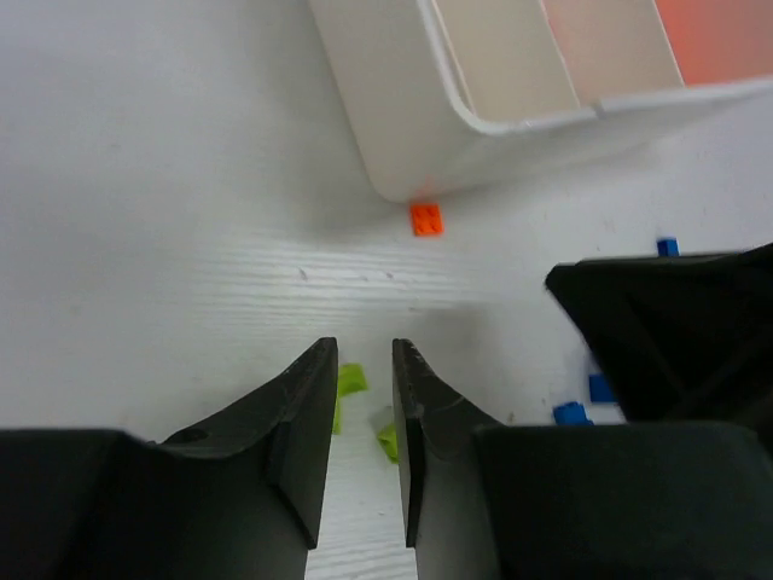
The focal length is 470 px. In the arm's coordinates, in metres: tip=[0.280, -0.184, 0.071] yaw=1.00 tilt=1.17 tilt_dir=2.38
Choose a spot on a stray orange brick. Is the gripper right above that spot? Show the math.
Stray orange brick: at (425, 214)
Going straight down, the gripper lands at: (314, 367)
Offset right in the picture ≈ 0.055 m
Offset up in the picture ≈ 0.081 m
Picture right, in the arm's axes = (cos(yaw), sin(yaw)) = (cos(1.00), sin(1.00)) = (0.540, 0.841)
Picture up, in the arm's axes = (-sin(yaw), cos(yaw)) = (-0.841, 0.540)
Move = offset right × picture right + offset up × picture up = 0.055 × (0.540, 0.841) + 0.081 × (-0.841, 0.540) = (-0.038, 0.090) m
New position = tip + move = (0.280, -0.184) + (-0.038, 0.090) = (0.242, -0.094) m
Distance to move = √((-0.038)² + 0.090²) = 0.098 m
Lined up (within 0.02 m)? 0.098 ≥ 0.02, so no
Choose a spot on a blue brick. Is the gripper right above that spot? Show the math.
Blue brick: at (570, 413)
Going straight down, the gripper lands at: (314, 367)
Offset right in the picture ≈ 0.142 m
Offset up in the picture ≈ -0.022 m
Picture right, in the arm's axes = (cos(yaw), sin(yaw)) = (cos(1.00), sin(1.00)) = (0.540, 0.841)
Picture up, in the arm's axes = (-sin(yaw), cos(yaw)) = (-0.841, 0.540)
Move = offset right × picture right + offset up × picture up = 0.142 × (0.540, 0.841) + (-0.022) × (-0.841, 0.540) = (0.095, 0.108) m
New position = tip + move = (0.280, -0.184) + (0.095, 0.108) = (0.375, -0.076) m
Distance to move = √(0.095² + 0.108²) = 0.144 m
Lined up (within 0.02 m)? 0.144 ≥ 0.02, so no
